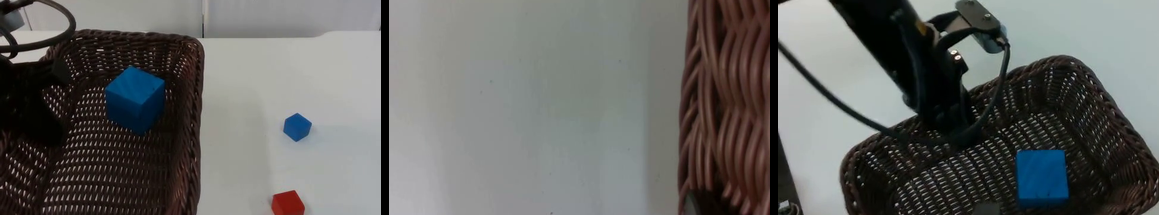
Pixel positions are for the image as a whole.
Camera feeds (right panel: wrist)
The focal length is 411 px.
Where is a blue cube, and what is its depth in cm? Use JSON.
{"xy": [1042, 177], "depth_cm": 45.1}
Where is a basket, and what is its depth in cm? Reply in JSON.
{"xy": [1146, 171], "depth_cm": 44.1}
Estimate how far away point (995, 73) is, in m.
0.680
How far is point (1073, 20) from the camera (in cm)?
73.3
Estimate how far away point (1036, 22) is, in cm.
73.1
